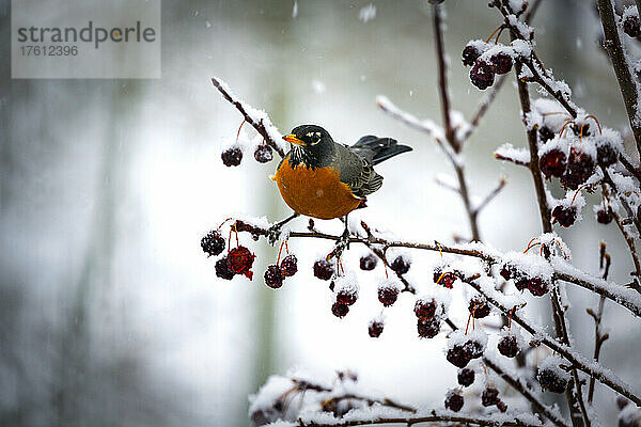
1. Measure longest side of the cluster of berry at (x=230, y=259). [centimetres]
about 6.3 centimeters
